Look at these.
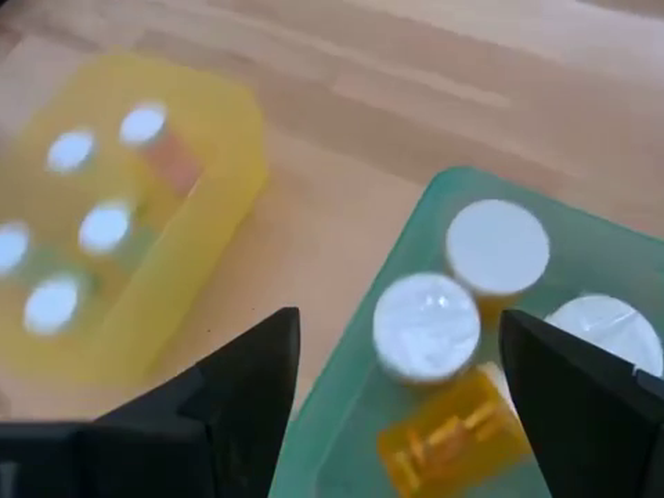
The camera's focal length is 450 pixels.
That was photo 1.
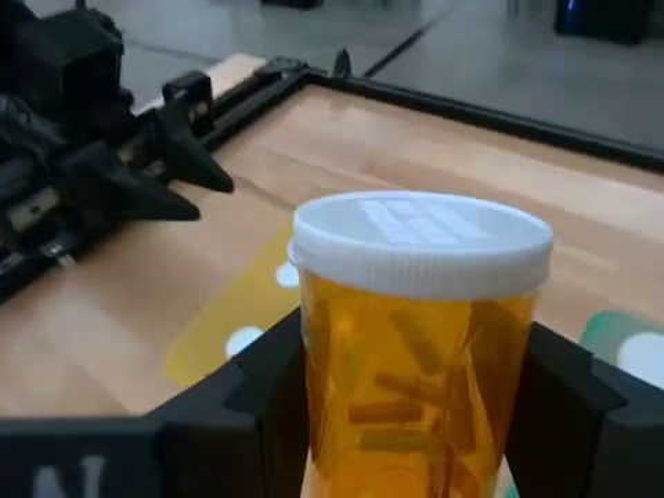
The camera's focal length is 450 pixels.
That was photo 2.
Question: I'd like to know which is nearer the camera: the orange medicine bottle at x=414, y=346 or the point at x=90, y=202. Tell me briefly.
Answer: It's the orange medicine bottle at x=414, y=346.

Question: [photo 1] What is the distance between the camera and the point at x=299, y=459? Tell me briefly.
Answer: 23.6 centimetres, roughly.

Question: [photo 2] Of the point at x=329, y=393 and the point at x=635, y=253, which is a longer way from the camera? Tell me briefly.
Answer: The point at x=635, y=253 is further.

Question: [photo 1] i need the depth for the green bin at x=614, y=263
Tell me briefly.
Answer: 25.1 centimetres or so.

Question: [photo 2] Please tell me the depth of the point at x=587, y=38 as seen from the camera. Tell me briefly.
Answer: 230.9 centimetres or so.

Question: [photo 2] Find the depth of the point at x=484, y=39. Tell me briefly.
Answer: That's 242.8 centimetres.

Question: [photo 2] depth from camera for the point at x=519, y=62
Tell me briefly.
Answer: 218.9 centimetres from the camera.

